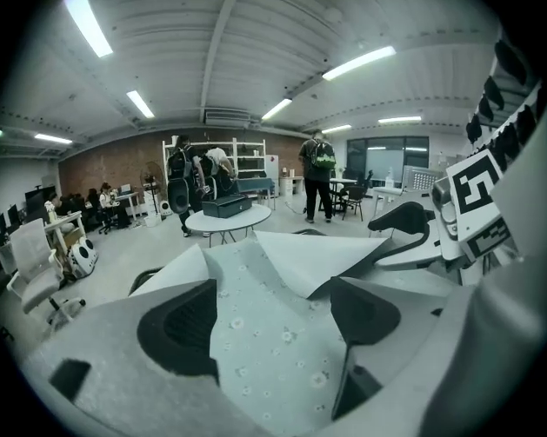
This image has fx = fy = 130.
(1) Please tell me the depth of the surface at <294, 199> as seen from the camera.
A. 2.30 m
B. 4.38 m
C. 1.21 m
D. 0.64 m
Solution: B
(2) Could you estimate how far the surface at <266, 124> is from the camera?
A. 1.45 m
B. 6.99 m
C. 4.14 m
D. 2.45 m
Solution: C
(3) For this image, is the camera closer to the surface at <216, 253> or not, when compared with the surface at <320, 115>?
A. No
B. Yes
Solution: B
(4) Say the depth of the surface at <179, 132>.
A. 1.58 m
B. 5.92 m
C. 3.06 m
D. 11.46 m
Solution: C
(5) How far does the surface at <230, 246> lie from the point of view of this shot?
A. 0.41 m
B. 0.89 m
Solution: A
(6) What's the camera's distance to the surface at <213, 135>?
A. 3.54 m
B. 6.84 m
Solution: A
